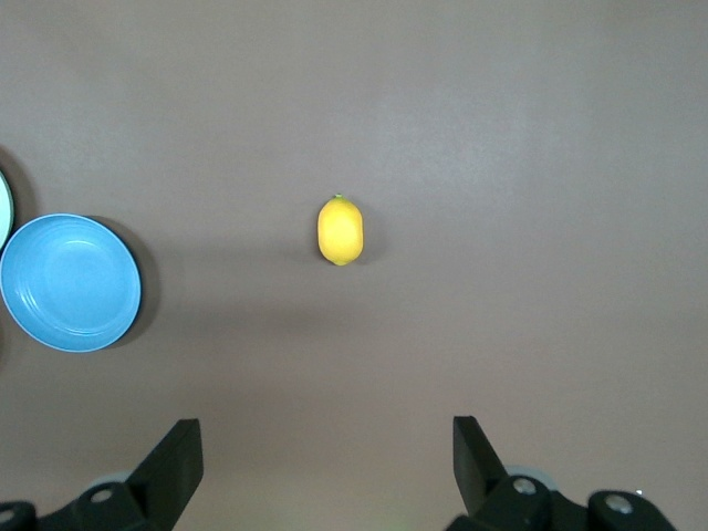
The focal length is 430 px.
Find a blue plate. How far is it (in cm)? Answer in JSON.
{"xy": [70, 279], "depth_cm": 60.9}
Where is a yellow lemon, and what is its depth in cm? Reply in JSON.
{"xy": [340, 224], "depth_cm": 54.3}
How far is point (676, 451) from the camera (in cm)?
64.2
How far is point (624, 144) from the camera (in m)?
0.568
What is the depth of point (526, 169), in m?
0.578
